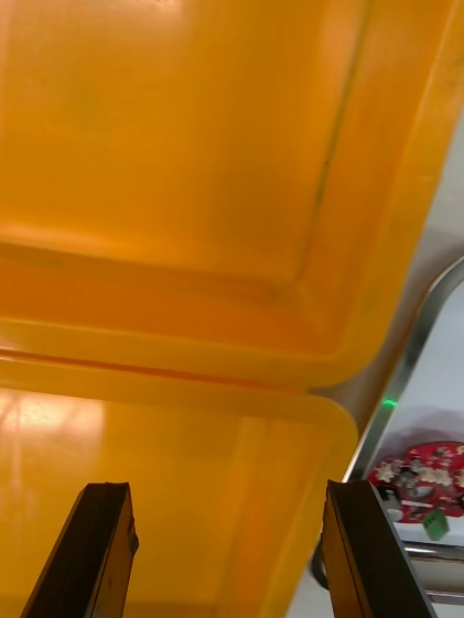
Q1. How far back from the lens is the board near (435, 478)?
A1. 284 millimetres

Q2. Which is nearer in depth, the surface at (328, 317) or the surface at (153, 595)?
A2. the surface at (328, 317)

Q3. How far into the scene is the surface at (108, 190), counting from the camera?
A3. 205 millimetres

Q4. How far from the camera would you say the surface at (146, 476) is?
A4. 281 millimetres

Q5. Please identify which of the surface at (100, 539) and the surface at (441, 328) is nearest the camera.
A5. the surface at (100, 539)

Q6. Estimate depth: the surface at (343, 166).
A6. 195 millimetres

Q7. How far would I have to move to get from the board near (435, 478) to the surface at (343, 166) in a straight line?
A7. 212 millimetres

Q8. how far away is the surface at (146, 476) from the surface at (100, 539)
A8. 204 millimetres

